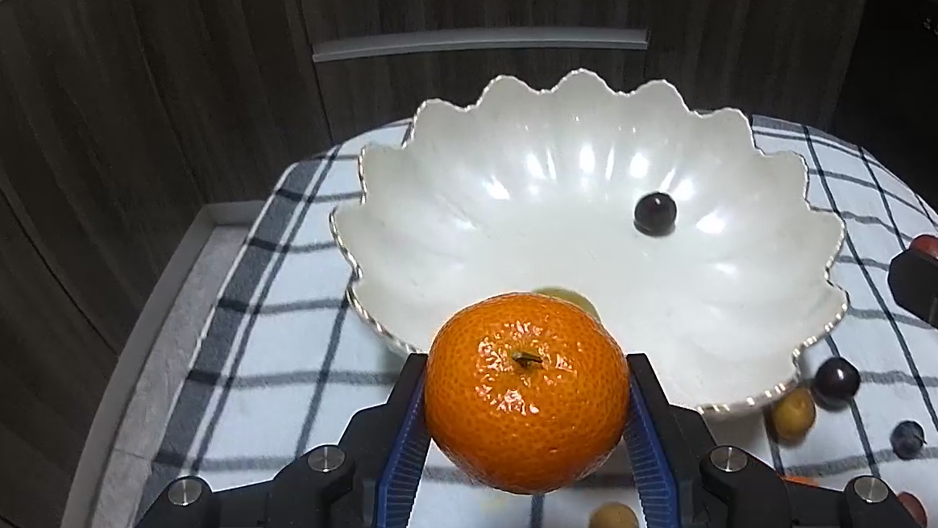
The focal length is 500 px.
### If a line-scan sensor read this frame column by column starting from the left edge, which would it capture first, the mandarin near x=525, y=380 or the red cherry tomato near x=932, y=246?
The mandarin.

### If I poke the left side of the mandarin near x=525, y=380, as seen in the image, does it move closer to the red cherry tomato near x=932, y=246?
Yes.

